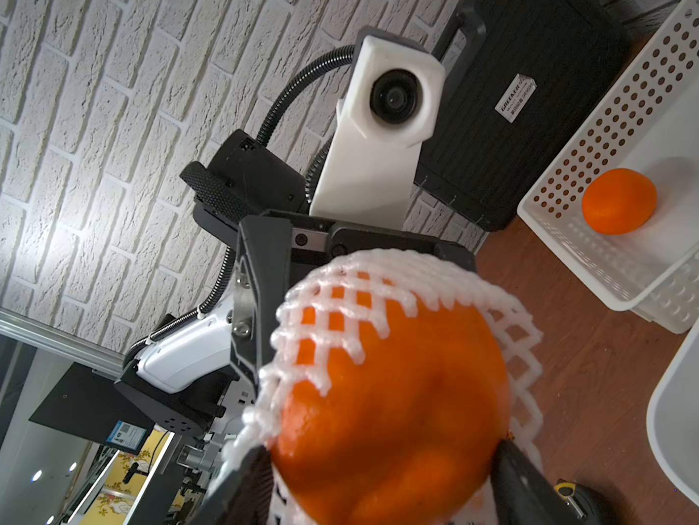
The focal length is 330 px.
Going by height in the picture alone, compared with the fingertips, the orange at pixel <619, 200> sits higher.
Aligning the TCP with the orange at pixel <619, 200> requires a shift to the right.
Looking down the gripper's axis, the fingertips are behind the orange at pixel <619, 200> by 319 mm.
